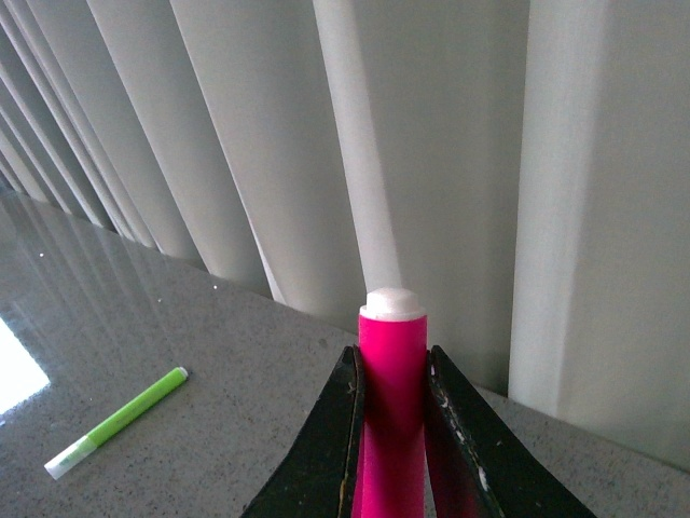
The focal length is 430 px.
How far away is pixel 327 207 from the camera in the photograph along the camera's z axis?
0.410 meters

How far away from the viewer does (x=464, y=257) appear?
1.159 ft

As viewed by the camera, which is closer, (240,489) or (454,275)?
(240,489)

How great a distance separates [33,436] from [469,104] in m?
0.474

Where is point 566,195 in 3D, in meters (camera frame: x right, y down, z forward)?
(0.113, -0.035, 0.218)

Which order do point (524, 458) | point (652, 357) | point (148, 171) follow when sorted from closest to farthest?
point (524, 458), point (652, 357), point (148, 171)

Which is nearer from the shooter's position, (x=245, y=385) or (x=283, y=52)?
(x=283, y=52)

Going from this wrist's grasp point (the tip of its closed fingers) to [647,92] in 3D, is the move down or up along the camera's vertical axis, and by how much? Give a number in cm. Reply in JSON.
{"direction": "up", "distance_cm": 9.8}

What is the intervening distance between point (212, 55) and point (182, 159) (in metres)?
0.170

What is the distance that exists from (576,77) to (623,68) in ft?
0.060

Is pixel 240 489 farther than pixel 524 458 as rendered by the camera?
Yes

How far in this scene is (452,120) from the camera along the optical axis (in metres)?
0.287

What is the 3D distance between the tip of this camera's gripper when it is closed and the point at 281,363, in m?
0.348

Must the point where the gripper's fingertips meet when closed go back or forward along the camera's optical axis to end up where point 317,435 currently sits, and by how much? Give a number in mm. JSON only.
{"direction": "back", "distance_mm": 31}

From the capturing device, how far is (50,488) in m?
0.348

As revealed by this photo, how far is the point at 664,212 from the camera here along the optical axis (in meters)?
0.219

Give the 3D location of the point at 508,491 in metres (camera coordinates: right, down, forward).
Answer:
(0.022, 0.031, 0.059)

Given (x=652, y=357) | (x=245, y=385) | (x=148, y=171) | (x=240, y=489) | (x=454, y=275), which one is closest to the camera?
(x=652, y=357)

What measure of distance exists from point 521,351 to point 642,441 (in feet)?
0.340

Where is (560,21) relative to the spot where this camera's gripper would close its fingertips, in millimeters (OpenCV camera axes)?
(82, -124, 77)

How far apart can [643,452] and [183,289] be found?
519mm

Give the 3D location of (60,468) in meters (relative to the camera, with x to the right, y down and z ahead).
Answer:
(-0.237, 0.170, 0.353)

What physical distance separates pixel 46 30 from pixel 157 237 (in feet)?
0.930

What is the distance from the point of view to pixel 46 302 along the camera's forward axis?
2.026ft

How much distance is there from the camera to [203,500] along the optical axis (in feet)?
1.035

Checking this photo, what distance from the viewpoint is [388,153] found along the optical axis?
0.956 feet

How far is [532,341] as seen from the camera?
30.2 cm
